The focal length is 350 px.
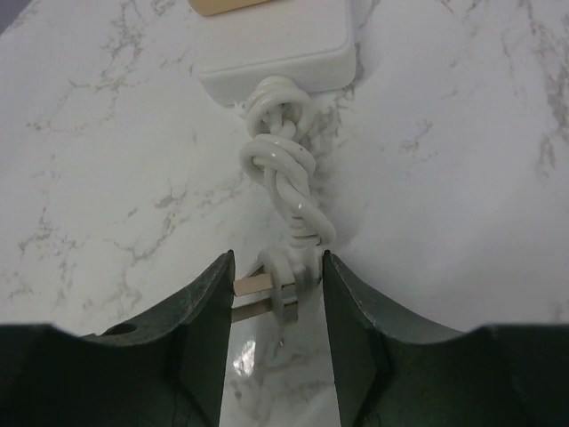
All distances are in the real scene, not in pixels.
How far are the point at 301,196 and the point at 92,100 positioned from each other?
0.167 metres

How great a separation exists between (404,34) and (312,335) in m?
0.158

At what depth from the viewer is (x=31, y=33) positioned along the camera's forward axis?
0.845 ft

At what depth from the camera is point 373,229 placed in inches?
6.26

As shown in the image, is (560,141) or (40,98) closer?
(560,141)

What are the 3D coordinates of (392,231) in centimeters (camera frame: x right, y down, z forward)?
(4.9, 0.8, 15.7)

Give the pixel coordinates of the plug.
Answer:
(277, 283)

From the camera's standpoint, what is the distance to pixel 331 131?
0.176 metres

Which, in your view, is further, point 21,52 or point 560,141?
point 21,52

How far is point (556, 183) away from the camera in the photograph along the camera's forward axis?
0.474ft

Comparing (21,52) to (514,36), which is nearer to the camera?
(514,36)

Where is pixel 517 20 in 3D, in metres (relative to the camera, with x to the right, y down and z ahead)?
(0.113, -0.093, 0.166)

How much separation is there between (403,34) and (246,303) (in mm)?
158

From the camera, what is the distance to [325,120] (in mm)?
179

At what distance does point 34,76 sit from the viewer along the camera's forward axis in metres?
0.245

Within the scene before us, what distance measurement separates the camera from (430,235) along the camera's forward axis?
0.499ft

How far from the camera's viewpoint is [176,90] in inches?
8.21

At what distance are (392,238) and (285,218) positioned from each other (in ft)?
0.160
